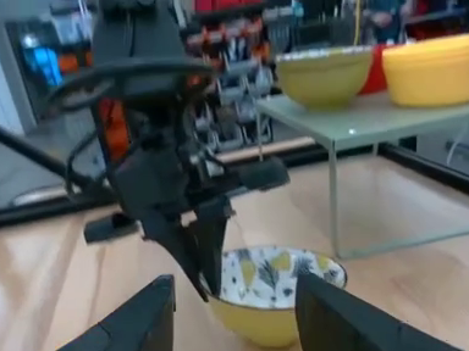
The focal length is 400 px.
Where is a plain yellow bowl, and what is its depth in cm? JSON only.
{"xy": [442, 83], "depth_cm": 38.5}
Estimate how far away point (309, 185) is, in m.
0.642
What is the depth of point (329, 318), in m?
0.084
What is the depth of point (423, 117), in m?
0.391
